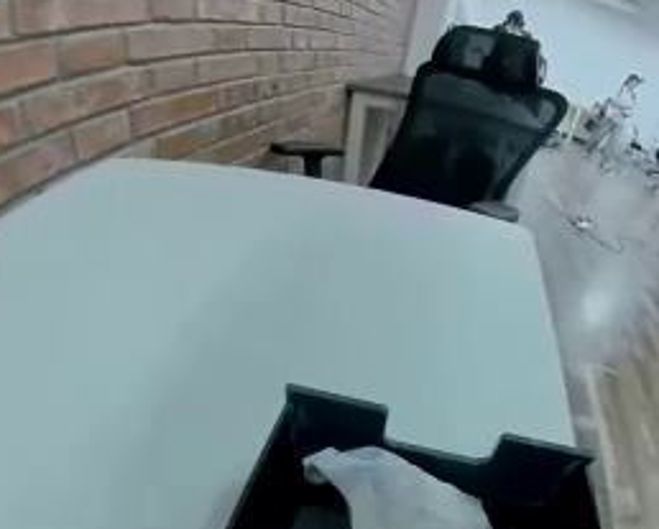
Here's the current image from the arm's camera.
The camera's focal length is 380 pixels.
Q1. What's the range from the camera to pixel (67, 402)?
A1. 205 mm

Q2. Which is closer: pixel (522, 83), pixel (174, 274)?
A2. pixel (174, 274)

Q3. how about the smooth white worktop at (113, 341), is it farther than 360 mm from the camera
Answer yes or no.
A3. no

